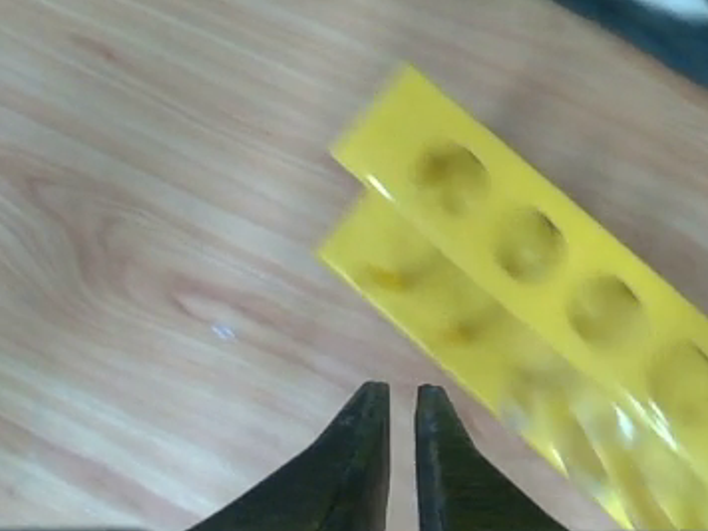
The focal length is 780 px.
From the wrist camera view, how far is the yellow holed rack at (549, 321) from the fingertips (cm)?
Distance is 9.9 cm.

